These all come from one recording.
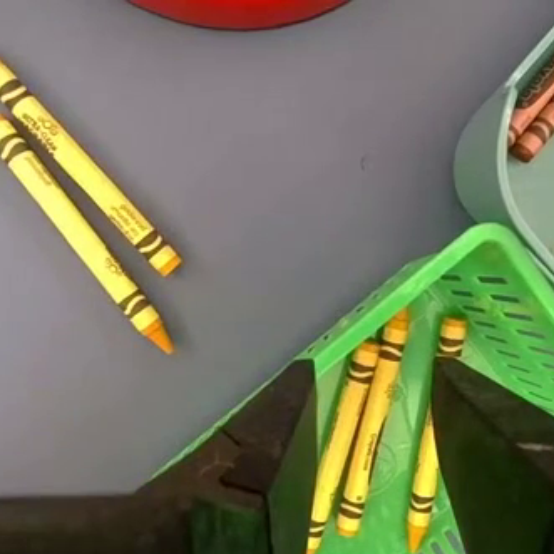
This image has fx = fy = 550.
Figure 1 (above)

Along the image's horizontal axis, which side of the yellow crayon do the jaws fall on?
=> right
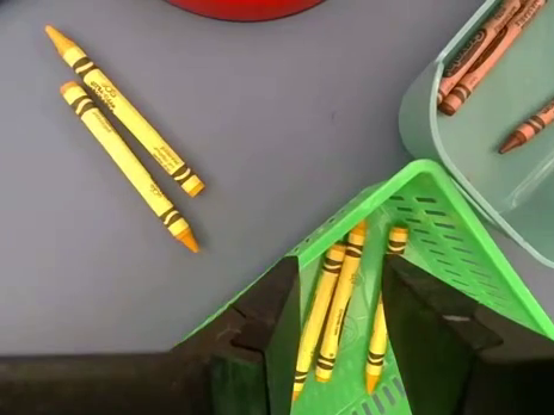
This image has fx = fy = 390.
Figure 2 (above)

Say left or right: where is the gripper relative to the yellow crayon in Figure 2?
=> right
